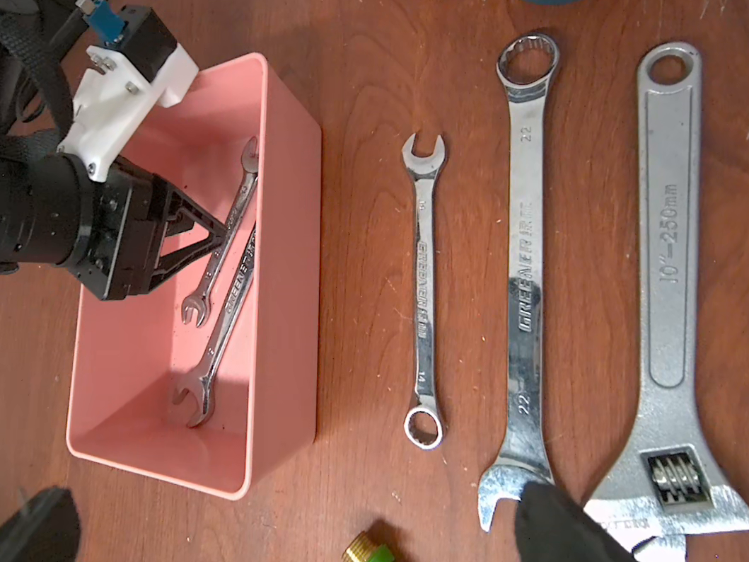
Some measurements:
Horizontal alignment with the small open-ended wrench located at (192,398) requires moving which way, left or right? left
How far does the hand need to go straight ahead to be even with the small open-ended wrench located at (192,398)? 22.3 cm
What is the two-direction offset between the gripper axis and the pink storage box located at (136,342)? left: 13.4 cm, down: 13.9 cm
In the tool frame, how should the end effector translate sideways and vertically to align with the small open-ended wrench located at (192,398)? left: 9.1 cm, down: 17.9 cm
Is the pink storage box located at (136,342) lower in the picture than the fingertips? no
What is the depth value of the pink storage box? 37.0 cm
